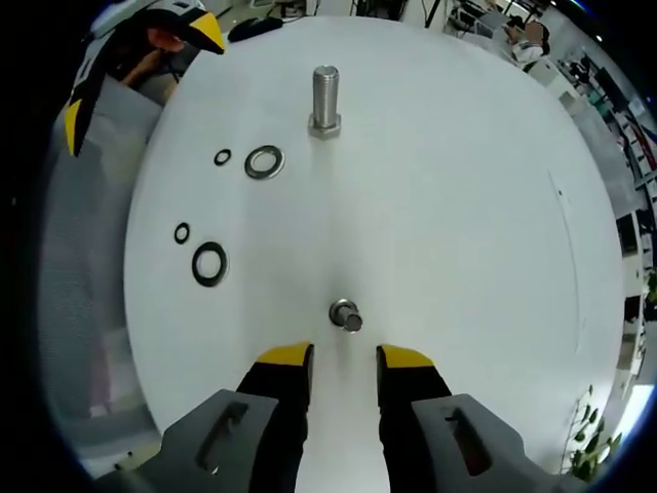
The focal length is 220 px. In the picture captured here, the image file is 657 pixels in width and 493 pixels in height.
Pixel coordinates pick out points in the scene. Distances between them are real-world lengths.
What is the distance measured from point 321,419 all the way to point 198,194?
0.215 m

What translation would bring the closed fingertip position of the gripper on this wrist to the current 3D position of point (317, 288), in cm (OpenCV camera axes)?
(-1.7, -3.6, 2.7)

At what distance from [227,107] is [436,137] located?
233 millimetres

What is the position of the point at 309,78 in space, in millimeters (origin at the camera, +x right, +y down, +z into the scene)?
(-32, -205, 198)

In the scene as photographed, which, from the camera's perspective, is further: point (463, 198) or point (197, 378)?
point (463, 198)

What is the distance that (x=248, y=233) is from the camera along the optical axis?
158 millimetres

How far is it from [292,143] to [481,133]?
22.8cm

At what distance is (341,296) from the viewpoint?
0.500 ft

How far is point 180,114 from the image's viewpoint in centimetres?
18.4

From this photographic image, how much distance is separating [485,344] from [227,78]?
428 mm

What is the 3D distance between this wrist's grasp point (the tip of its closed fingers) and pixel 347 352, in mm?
22

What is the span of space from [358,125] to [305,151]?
5.9 centimetres

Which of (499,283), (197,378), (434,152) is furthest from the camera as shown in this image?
(434,152)

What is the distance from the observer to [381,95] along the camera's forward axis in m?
0.197

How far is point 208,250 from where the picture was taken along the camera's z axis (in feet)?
0.501

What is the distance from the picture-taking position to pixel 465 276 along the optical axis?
160mm

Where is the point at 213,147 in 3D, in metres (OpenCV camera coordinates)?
(-0.122, -0.103, 0.173)

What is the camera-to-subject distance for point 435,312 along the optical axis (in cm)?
15.3

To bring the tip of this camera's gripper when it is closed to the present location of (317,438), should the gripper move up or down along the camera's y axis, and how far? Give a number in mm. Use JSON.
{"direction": "down", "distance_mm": 89}

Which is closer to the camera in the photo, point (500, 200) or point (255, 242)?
point (255, 242)

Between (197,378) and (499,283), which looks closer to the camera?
(197,378)

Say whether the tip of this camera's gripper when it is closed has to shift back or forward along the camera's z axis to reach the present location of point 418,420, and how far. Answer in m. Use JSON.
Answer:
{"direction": "back", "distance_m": 0.079}

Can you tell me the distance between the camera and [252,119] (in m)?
0.181

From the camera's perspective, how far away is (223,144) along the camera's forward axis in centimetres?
17.4

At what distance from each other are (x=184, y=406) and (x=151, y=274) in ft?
0.414

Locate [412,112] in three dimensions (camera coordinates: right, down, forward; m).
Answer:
(0.083, -0.152, 0.193)

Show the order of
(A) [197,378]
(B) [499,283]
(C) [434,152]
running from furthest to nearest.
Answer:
(C) [434,152], (B) [499,283], (A) [197,378]
